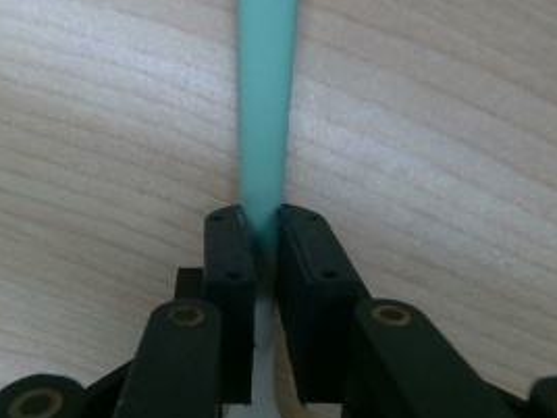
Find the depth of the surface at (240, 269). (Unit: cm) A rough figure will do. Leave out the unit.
7
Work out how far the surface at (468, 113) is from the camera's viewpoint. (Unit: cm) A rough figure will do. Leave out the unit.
12
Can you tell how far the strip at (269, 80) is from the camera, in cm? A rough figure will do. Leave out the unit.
8
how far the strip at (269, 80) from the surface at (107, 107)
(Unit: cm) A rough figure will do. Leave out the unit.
5
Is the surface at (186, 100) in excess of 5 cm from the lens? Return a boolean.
true
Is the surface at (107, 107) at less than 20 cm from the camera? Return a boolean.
true
